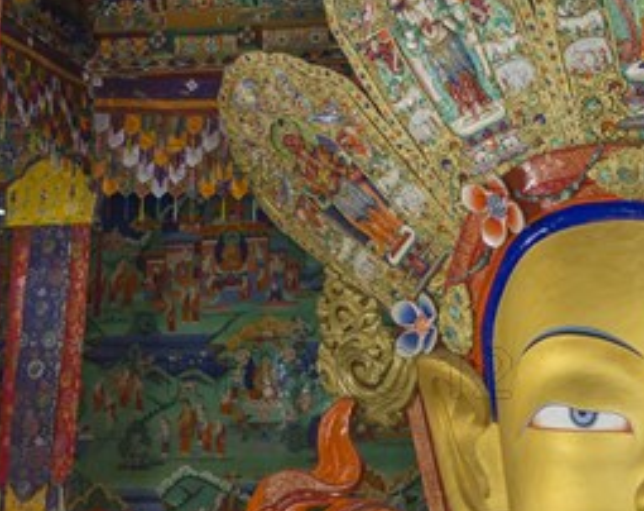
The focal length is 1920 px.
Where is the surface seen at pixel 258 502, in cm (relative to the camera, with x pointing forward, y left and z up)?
(571, 19, -73)

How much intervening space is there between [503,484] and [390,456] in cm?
125

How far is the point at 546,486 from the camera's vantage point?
506 cm

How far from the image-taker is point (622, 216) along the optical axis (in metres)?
5.18

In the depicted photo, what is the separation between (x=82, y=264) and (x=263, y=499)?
1.20 metres

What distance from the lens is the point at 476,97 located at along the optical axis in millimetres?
5383

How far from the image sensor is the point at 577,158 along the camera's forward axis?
528cm

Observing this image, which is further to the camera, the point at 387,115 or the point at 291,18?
the point at 291,18

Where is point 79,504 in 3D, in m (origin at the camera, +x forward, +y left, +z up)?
(6.92, 0.87, -0.90)

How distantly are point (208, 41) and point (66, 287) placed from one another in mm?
979

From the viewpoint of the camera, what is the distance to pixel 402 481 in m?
6.50

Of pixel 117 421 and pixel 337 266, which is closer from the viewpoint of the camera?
pixel 337 266

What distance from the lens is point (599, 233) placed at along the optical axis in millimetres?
5187

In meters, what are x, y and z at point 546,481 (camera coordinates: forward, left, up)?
(5.06, -0.60, -0.60)

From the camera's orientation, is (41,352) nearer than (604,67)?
No

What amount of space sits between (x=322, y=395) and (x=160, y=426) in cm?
61

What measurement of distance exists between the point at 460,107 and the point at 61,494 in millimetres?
1908

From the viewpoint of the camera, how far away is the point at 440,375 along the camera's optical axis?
549 cm

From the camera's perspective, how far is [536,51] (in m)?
5.30

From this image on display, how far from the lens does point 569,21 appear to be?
5.25 m

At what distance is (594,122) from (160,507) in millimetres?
2431
